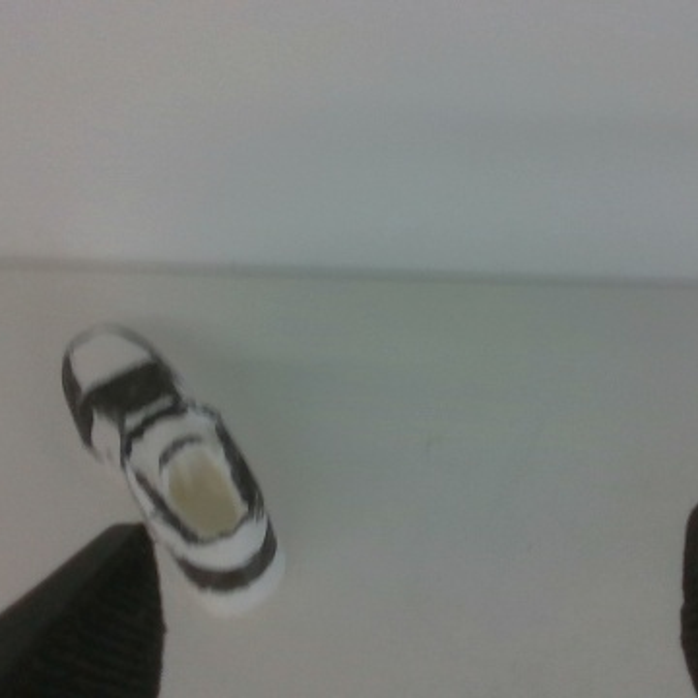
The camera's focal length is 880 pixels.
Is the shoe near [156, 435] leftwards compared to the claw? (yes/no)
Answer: yes
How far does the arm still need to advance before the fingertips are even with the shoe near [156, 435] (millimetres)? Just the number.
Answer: 244
